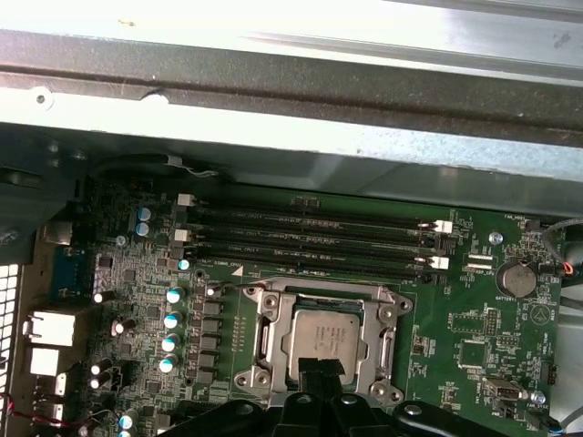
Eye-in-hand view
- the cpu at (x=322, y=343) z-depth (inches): 8.3
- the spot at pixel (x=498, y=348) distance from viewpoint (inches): 8.6
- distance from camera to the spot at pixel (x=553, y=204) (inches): 7.0
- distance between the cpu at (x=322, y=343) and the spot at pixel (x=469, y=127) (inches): 6.6
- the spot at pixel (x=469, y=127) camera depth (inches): 2.8
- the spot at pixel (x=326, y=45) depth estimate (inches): 9.6
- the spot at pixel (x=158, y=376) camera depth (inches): 8.6
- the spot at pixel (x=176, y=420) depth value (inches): 8.2
